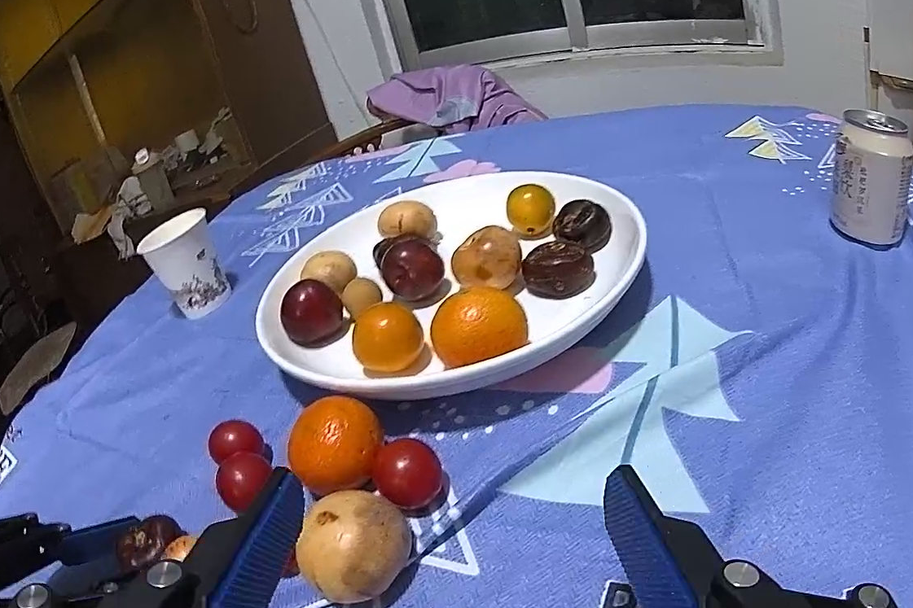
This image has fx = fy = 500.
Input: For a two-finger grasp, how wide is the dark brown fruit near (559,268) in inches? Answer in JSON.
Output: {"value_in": 1.7}
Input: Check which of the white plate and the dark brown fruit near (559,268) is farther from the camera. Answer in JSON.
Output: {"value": "white plate"}
